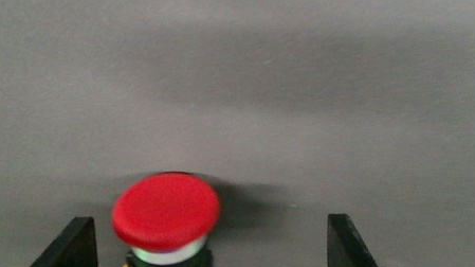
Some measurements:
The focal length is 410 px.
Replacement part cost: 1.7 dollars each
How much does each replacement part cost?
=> 1.7 dollars
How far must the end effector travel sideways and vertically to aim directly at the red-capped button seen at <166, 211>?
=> Left 0.016m and up 0.019m
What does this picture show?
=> A round red cap with a pale ring beneath it on a dark base, against a plain grey surface, with dark gripper tips at the bottom edge.
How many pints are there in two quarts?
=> 4 pints
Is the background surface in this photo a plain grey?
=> Yes, plain grey.
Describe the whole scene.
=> A smooth grey surface fills most of the view, with soft shadows across it. Near the bottom, left of centre, is a round red cap above a pale ring and a dark base. Two dark gripper tips poke in from the bottom edge, one on each side of it.
